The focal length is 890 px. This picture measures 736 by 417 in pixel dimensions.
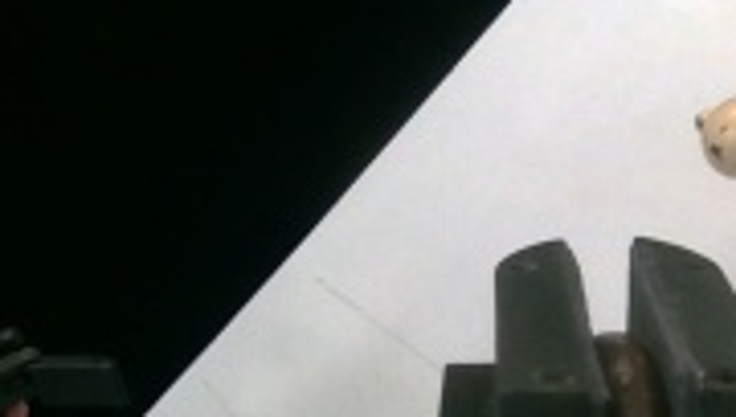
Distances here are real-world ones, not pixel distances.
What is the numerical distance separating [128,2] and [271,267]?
1.319ft

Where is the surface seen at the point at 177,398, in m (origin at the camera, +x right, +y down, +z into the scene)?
(-0.119, 0.123, 0.590)

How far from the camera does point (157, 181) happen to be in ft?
4.044

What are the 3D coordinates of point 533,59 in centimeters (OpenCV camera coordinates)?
(10.8, -9.6, 57.0)

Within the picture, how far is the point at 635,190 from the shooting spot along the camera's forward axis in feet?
1.393

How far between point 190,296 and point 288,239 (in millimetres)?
158

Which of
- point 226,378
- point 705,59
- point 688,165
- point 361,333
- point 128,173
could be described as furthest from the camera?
point 128,173

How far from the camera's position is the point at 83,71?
1.167m

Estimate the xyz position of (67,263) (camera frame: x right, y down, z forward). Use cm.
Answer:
(-37.4, 7.3, 120.6)

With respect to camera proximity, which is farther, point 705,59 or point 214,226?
point 214,226

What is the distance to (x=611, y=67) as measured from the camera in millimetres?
506

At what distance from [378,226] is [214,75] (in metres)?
0.722

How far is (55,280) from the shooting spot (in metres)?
1.203

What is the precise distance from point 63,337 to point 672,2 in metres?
0.955

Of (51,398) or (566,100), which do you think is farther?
(566,100)

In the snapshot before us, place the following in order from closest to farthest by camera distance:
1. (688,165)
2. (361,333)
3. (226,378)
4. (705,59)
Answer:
(688,165) → (705,59) → (361,333) → (226,378)

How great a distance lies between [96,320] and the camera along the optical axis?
1236 mm

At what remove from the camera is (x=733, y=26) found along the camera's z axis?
45.6 centimetres

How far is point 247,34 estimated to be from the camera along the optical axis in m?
1.240

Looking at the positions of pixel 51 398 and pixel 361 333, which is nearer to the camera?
pixel 51 398

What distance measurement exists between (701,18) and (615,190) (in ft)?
0.402

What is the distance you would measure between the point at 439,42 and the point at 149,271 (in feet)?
1.753

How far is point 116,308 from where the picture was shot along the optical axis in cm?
124.3
